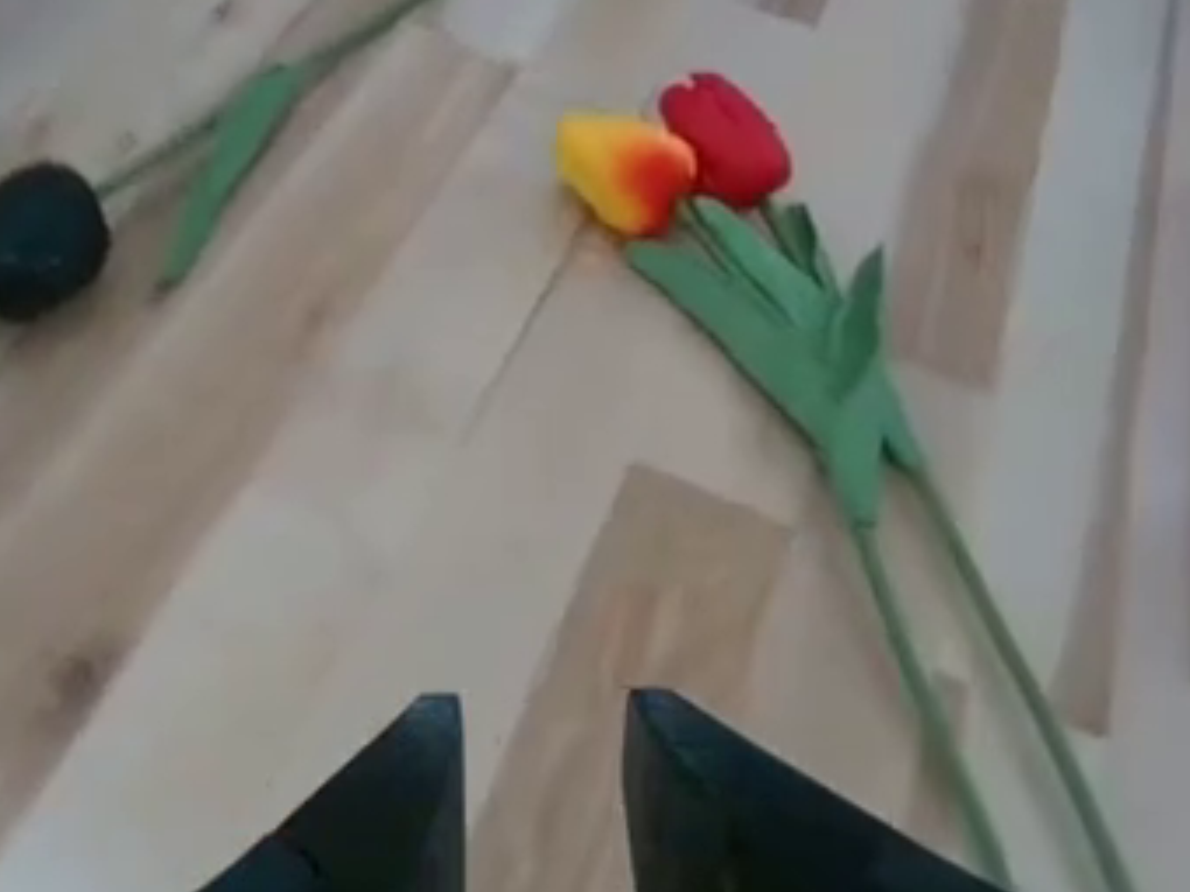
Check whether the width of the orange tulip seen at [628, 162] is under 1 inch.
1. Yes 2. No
2. No
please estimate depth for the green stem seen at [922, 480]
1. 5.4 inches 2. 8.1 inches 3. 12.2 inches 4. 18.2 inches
3. 12.2 inches
